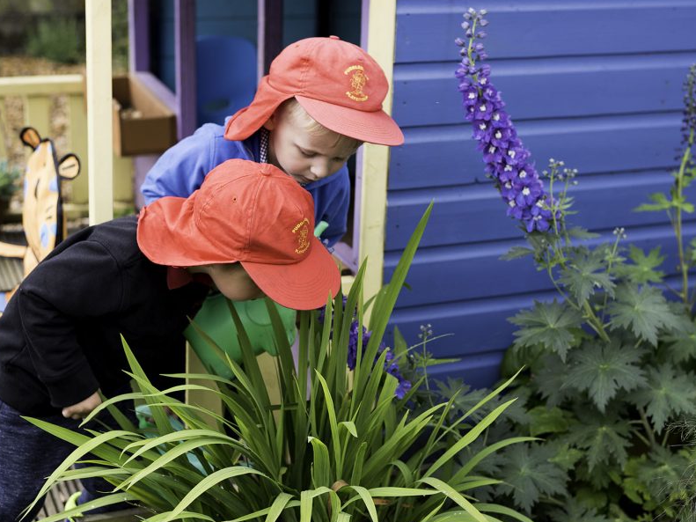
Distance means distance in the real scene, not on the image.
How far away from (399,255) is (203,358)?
34.3 inches

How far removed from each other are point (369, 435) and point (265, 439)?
25cm

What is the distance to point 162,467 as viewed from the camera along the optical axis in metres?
2.32

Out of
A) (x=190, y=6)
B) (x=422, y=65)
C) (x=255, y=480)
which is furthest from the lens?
(x=190, y=6)

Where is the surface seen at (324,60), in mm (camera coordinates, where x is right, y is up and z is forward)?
(-57, 480, 2306)

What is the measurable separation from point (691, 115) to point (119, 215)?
314cm

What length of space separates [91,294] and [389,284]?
718mm

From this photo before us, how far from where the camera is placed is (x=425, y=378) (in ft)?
8.60

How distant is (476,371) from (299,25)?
88.4 inches

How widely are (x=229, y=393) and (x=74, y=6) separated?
27.3 feet

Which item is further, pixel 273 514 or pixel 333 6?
pixel 333 6

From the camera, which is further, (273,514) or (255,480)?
(255,480)

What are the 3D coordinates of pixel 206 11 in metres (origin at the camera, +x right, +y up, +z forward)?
(-0.75, 1.33, 5.10)

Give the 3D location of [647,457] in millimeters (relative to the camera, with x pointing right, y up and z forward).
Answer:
(993, -651, 3218)

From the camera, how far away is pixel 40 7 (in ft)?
32.2

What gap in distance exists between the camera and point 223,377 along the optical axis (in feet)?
8.23

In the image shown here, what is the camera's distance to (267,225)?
206 centimetres

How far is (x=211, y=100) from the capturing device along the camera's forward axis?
190 inches

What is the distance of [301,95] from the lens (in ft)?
7.52

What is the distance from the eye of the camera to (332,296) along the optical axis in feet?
7.32

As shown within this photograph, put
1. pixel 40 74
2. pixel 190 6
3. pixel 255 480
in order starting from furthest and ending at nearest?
pixel 40 74, pixel 190 6, pixel 255 480

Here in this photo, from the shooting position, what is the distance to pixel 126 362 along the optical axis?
94.9 inches

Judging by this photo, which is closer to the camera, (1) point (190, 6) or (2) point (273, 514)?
(2) point (273, 514)
